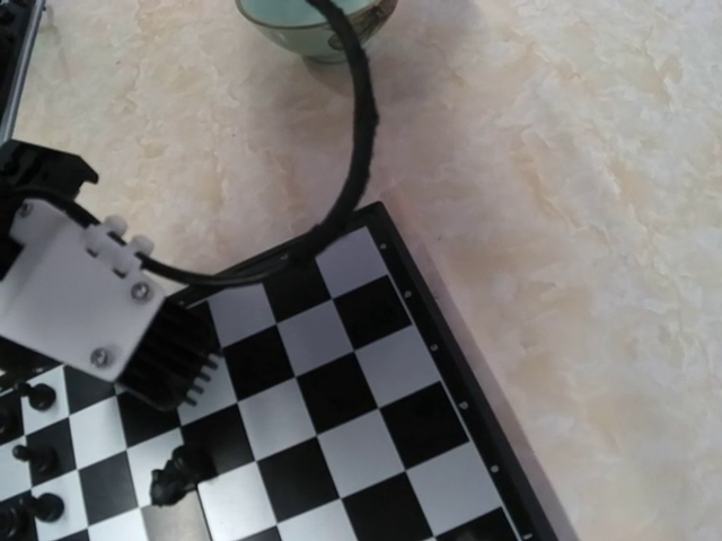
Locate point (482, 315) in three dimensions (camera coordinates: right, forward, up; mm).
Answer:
(65, 293, -23)

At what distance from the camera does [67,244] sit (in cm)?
18.5

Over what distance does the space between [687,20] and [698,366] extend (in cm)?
26.4

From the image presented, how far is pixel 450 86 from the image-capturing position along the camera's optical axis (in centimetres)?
37.3

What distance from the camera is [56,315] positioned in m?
0.18

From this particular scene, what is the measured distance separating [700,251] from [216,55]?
1.221 ft

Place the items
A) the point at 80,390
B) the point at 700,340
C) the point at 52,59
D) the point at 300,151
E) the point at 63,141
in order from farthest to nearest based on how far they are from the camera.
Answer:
the point at 52,59 > the point at 63,141 > the point at 300,151 > the point at 80,390 > the point at 700,340

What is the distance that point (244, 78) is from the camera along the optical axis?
41.6 centimetres

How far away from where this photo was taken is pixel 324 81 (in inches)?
15.64

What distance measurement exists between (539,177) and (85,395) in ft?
0.94

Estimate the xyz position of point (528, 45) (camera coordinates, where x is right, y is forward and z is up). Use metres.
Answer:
(0.121, 0.378, 0.158)

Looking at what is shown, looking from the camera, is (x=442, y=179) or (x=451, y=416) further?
(x=442, y=179)

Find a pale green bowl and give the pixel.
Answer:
(317, 23)

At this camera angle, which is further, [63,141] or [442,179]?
[63,141]

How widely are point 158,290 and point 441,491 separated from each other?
147 mm

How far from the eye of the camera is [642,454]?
244 mm

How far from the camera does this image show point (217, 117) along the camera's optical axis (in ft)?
1.32

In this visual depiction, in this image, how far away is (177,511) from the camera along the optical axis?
25.7 cm
